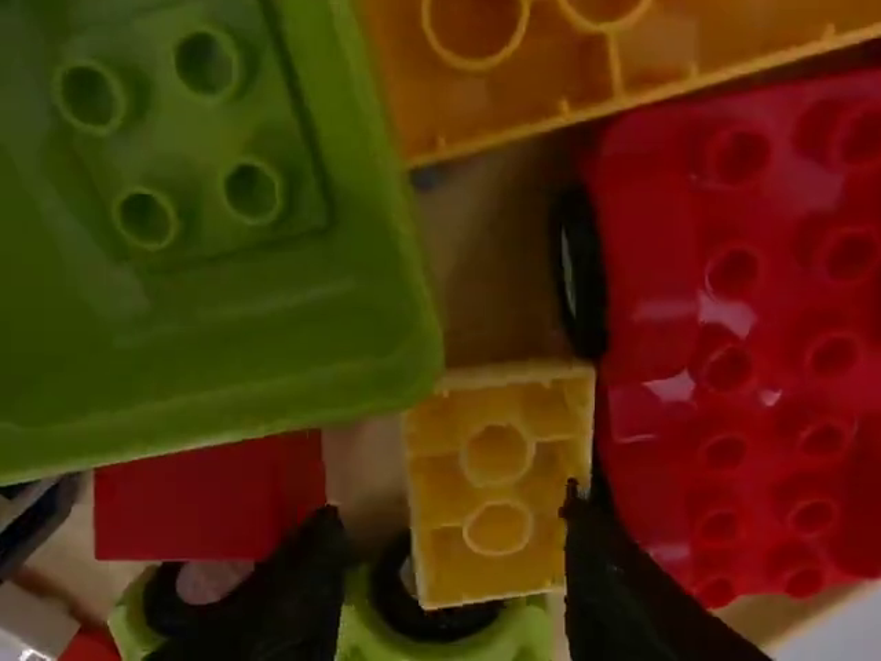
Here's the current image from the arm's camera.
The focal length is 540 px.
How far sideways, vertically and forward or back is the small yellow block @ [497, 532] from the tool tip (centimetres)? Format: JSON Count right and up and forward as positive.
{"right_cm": 0.8, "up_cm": 0.0, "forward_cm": 0.0}
